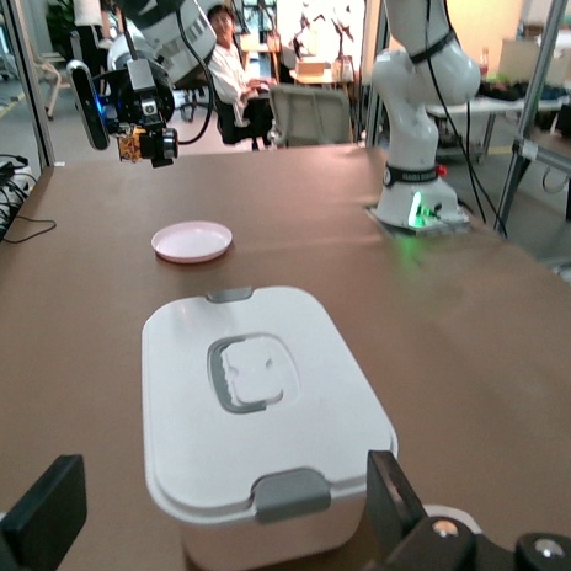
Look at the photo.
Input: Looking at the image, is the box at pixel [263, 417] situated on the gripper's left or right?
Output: right
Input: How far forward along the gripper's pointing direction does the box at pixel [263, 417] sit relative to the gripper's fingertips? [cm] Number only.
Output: 30.3
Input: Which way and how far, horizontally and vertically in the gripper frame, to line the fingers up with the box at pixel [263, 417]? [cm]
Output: right by 1.5, then down by 10.1
